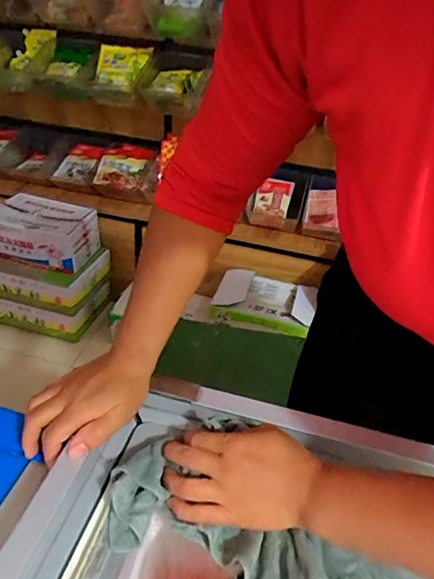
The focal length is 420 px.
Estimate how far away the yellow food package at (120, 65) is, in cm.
131.0
